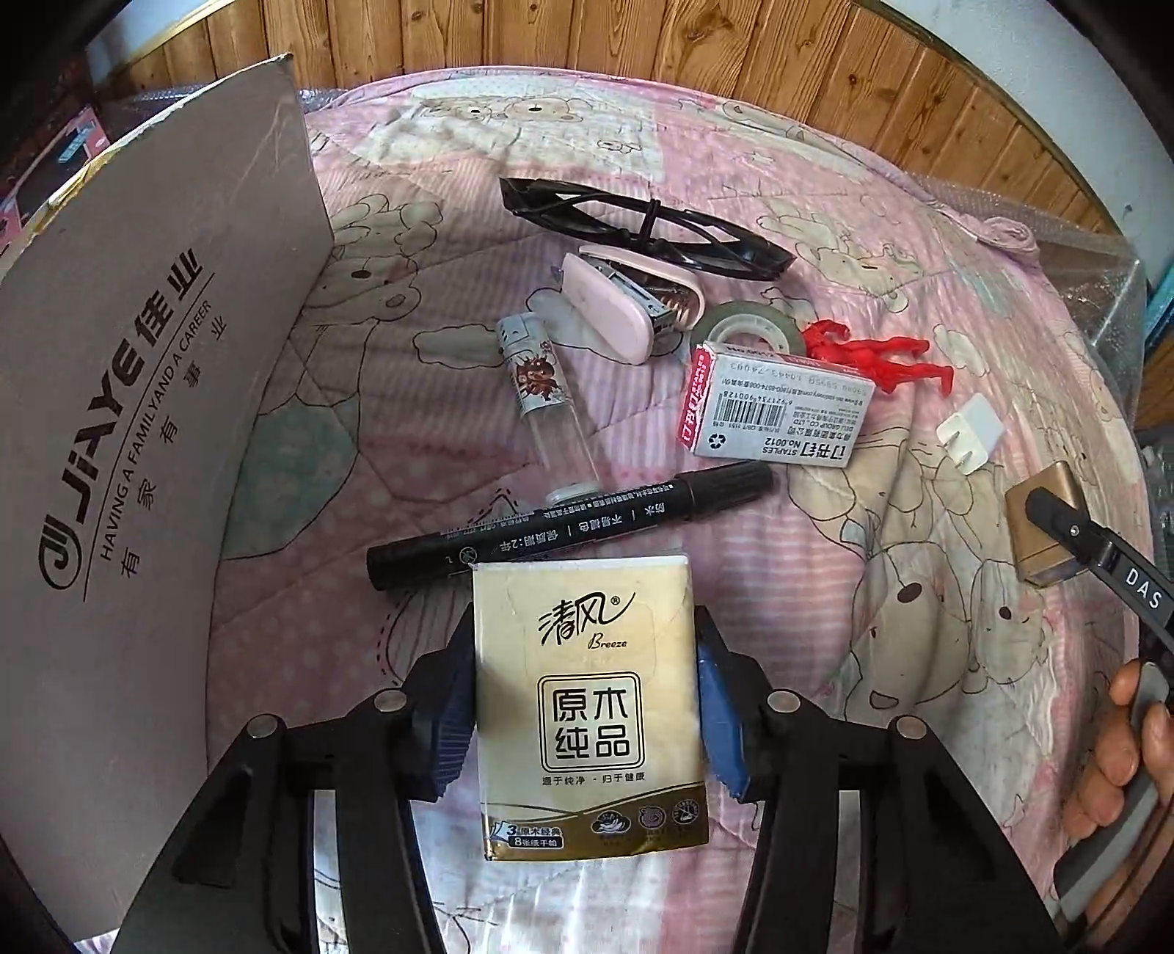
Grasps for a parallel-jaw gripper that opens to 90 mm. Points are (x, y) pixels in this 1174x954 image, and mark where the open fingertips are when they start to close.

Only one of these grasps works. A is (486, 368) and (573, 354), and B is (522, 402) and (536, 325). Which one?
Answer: A

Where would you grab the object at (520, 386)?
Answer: [[471, 375], [587, 350]]

